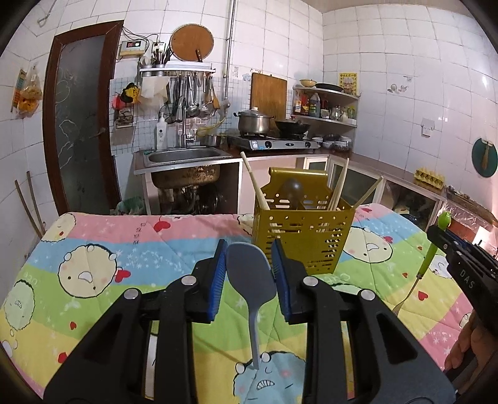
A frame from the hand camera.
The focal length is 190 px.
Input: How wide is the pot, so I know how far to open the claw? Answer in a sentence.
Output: I'd say 242mm.
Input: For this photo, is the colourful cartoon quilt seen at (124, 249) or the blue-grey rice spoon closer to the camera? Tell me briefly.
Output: The blue-grey rice spoon, I think.
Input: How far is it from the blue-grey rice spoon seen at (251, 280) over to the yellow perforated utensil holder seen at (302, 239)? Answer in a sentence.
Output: It's about 189mm.
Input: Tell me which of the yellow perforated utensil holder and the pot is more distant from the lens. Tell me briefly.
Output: Farther: the pot
